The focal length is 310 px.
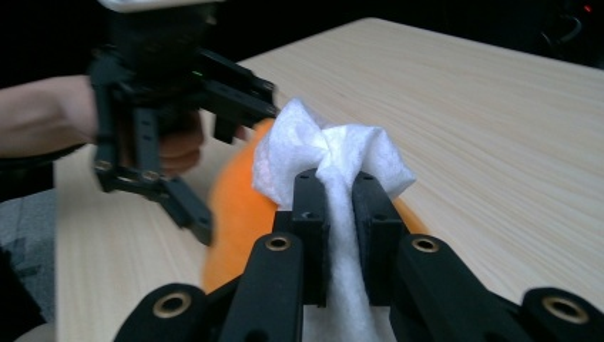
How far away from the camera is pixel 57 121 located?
0.229m

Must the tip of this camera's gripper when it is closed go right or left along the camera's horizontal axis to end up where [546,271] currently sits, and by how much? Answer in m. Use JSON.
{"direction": "right", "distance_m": 0.149}

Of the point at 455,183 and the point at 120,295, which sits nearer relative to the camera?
the point at 120,295

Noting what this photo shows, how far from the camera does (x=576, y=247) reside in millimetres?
207

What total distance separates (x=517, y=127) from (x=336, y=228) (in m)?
0.314

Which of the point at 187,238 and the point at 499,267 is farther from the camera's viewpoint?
the point at 187,238

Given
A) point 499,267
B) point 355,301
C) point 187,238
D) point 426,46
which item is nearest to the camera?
point 355,301

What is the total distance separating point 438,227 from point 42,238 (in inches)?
59.17

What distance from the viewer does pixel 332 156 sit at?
0.096 m

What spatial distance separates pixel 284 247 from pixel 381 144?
0.209 feet

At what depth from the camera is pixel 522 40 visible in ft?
4.462

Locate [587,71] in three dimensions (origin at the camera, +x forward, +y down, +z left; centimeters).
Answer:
(37.5, -12.0, -34.8)

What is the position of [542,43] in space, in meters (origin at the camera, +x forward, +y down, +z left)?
(1.393, -0.578, -1.089)

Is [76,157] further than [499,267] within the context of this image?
Yes

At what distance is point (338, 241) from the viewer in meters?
0.084

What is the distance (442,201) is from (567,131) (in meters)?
0.162

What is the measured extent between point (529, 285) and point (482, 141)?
0.152m

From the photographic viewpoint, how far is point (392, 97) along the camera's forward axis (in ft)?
1.271

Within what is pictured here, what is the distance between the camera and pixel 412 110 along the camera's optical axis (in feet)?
1.178

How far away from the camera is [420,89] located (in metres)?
0.394

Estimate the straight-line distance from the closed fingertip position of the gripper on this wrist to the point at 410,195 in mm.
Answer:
171

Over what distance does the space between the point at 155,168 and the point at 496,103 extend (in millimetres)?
360

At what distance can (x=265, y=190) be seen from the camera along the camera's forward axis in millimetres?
111

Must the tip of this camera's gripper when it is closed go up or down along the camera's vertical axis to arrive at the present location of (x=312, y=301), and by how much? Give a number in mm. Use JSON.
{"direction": "down", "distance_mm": 26}

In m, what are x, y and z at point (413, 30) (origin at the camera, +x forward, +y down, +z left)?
(0.559, -0.254, -0.203)

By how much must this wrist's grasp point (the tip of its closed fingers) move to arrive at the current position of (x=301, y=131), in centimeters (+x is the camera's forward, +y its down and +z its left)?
(-2.0, -1.8, 0.9)

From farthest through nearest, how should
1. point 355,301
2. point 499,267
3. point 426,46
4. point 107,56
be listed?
point 426,46 > point 499,267 > point 107,56 > point 355,301
